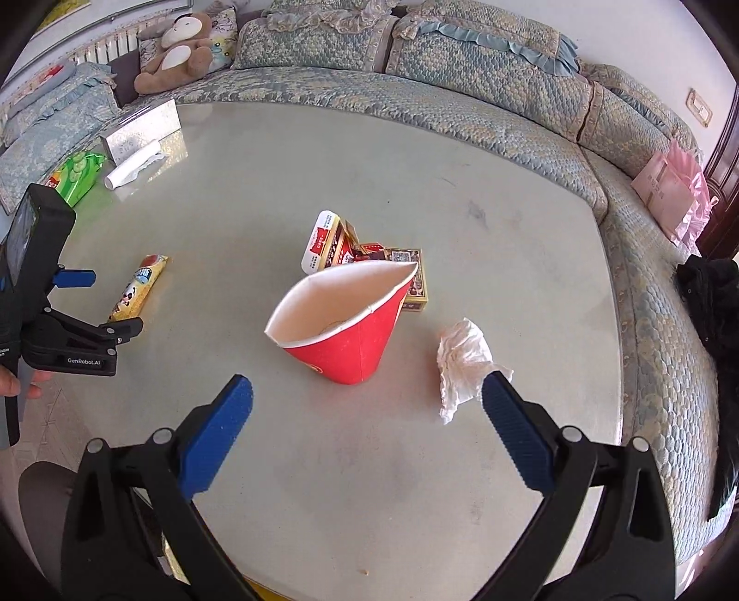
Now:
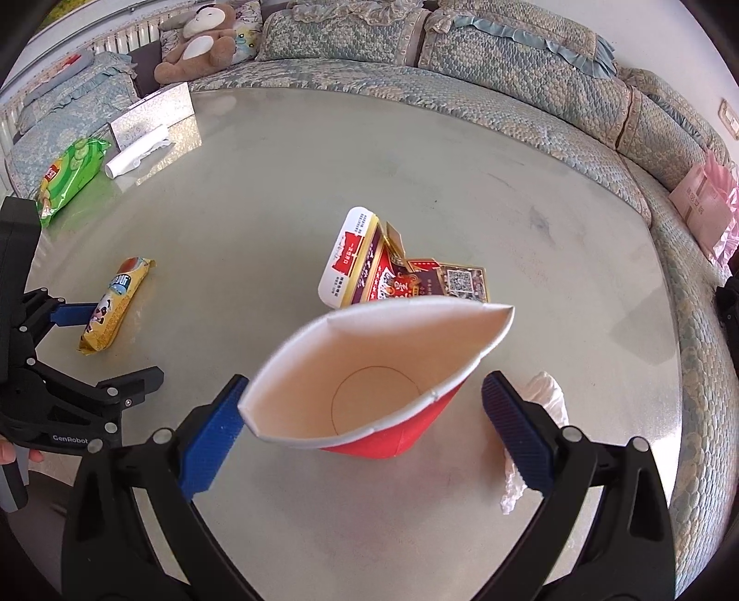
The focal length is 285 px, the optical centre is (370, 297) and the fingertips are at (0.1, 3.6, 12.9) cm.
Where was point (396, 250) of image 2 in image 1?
[352, 239]
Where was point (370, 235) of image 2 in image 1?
[334, 229]
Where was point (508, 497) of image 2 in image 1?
[445, 410]
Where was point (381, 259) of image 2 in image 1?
[343, 245]
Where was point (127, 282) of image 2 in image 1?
[149, 274]
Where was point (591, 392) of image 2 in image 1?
[517, 340]
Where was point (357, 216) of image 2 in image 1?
[325, 217]
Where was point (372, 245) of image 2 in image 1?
[336, 235]
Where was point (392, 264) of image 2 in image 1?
[352, 249]
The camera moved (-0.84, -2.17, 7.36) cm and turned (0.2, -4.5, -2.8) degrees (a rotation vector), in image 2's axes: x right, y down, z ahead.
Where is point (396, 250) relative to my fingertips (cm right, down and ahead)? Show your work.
In image 1: (352, 239)
Lens distortion: small
Corrected for the turn = (352, 239) rotated by (-0.2, 4.5, 2.8) degrees = (377, 240)
Parallax in x = 377 - 396 = -19 px
Pixels from centre = 377 - 370 = 7 px
Depth = (focal length * move right - pixels from centre * move ahead) / parallax = (285 * (-0.84) - 7 * 7.36) / (-19) = (-239.4 - 51.52) / (-19) = -290.92 / (-19) = 15.3 cm
Right of the camera = (x - centre x) * depth / focal length = (396 - 370) * 15.3 / 285 = 1.4 cm
Down from the camera = (y - centre y) * depth / focal length = (250 - 297) * 15.3 / 285 = -2.5 cm
Offset = (right, down, depth) - fingertips = (1.4, -2.5, 15.3) - (0.1, 3.6, 12.9) = (1.3, -6.1, 2.4) cm
Is that point where the fingertips would close? no
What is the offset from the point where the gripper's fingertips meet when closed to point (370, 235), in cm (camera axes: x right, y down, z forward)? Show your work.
In image 1: (334, 229)
Lens distortion: too large to triangulate
Depth ~ 15.1 cm
Right of the camera = (x - centre x) * depth / focal length = (370 - 370) * 15.1 / 285 = 0.0 cm
Down from the camera = (y - centre y) * depth / focal length = (235 - 297) * 15.1 / 285 = -3.3 cm
Offset = (right, down, depth) - fingertips = (0.0, -3.3, 15.1) - (0.1, 3.6, 12.9) = (-0.1, -6.9, 2.2) cm
Is that point where the fingertips would close? no
